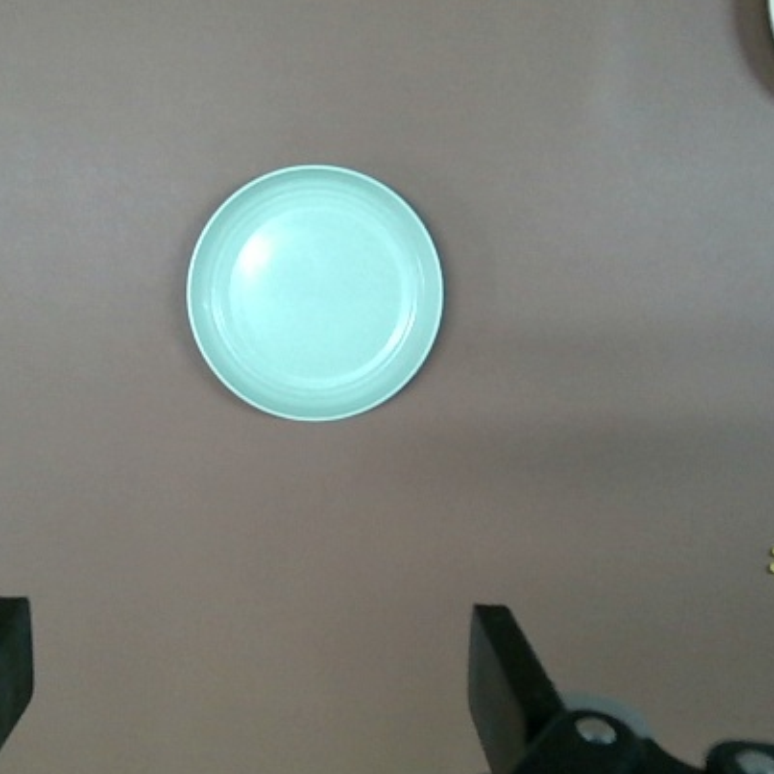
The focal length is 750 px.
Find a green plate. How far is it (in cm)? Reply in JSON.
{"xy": [315, 290], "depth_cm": 60.4}
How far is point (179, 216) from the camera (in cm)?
60.2
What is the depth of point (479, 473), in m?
0.625
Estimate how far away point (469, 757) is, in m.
0.659
